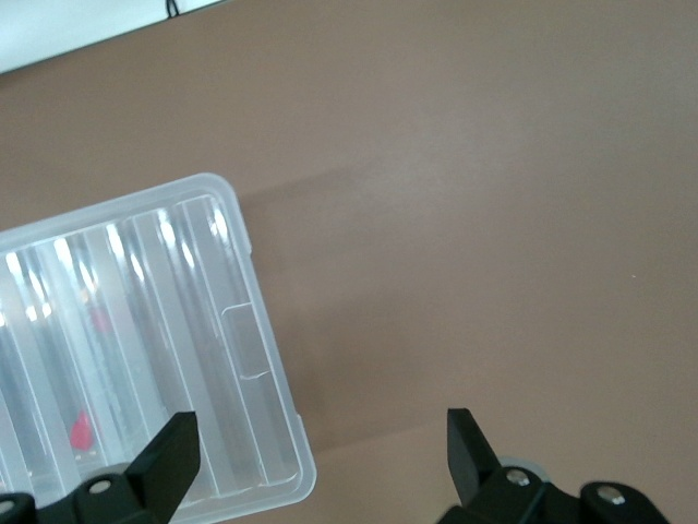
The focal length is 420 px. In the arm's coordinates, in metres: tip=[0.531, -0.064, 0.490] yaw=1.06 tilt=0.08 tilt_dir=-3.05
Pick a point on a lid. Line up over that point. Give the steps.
Lid: pixel (132, 349)
Going straight down, the gripper lands at: (355, 285)
Offset right in the image ≈ -0.260 m
Offset up in the image ≈ -0.055 m
Image right, in the arm's axes = (cos(yaw), sin(yaw)) = (cos(1.06), sin(1.06)) = (0.489, 0.872)
Image up, in the arm's axes = (-sin(yaw), cos(yaw)) = (-0.872, 0.489)
Move = offset right × image right + offset up × image up = -0.260 × (0.489, 0.872) + (-0.055) × (-0.872, 0.489) = (-0.079, -0.254) m
Goal = tip + move = (0.531, -0.064) + (-0.079, -0.254) = (0.452, -0.318) m
Distance to move = √((-0.079)² + (-0.254)²) = 0.266 m
Lined up before the move (within 0.02 m)? 0.266 ≥ 0.02, so no
